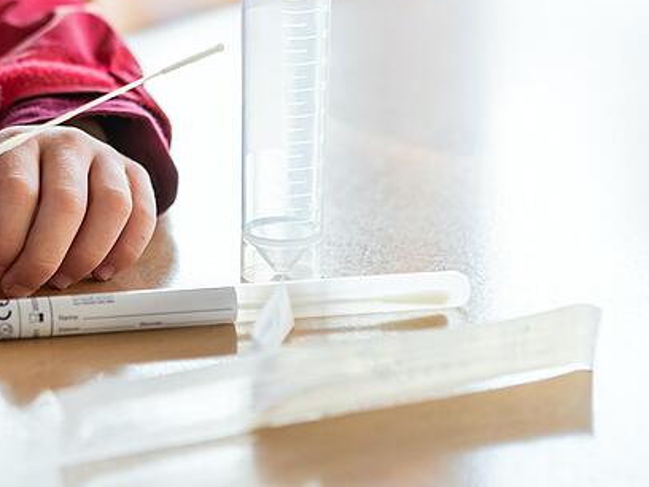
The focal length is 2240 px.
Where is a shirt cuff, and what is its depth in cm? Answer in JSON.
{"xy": [118, 132], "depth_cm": 83.3}
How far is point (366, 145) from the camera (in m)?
0.906
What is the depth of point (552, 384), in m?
0.687
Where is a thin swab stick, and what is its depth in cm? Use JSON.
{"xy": [34, 132], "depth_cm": 75.2}
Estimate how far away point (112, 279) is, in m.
0.764
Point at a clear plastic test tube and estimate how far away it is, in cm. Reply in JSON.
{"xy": [283, 88], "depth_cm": 75.7}
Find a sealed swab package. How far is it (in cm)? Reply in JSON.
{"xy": [320, 382], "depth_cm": 67.0}
